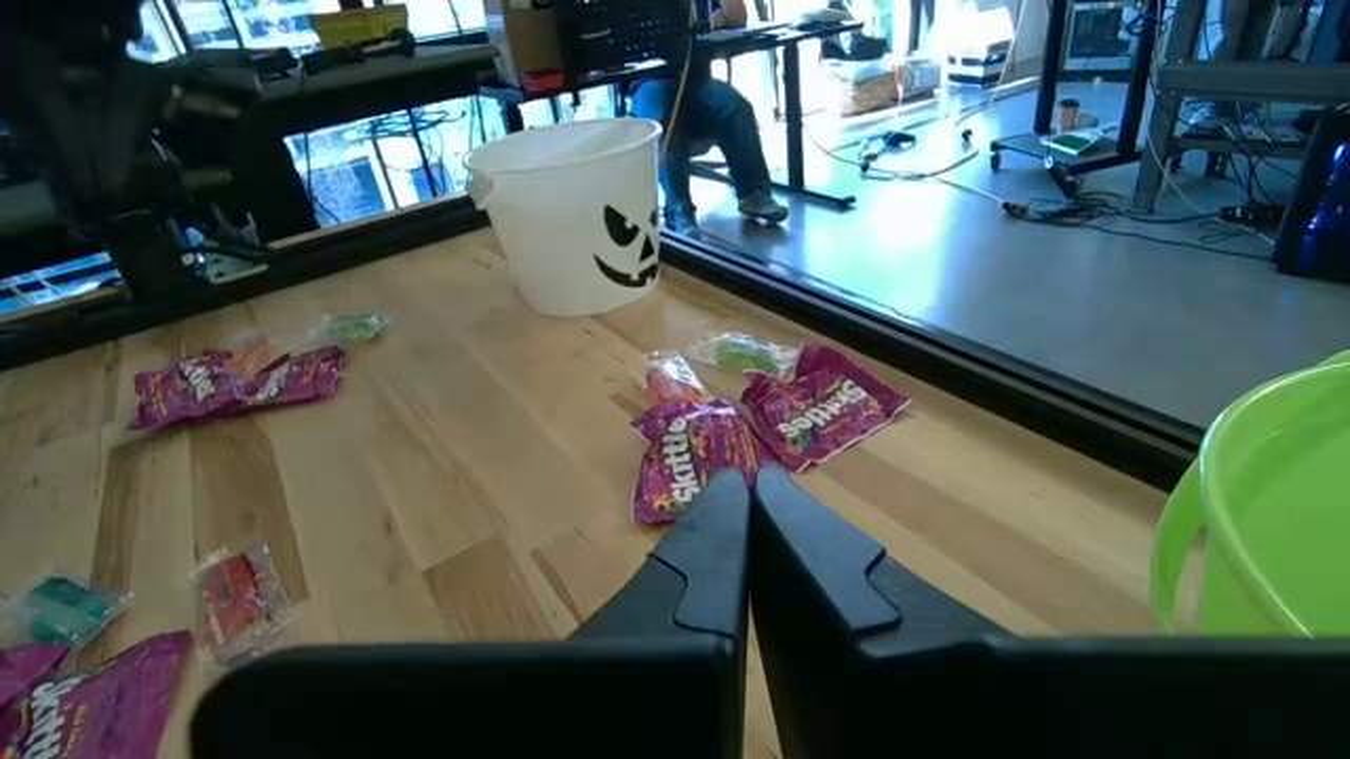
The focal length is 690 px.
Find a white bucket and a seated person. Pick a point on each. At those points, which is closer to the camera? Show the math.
White bucket: at (570, 211), depth ≈ 46.5 cm
Seated person: at (707, 127), depth ≈ 317.3 cm
Comparison: 46.5 < 317.3
Answer: white bucket
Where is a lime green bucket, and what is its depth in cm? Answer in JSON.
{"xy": [1266, 507], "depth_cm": 16.7}
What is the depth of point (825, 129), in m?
4.317
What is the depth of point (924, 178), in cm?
354.9
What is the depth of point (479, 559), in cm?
30.9
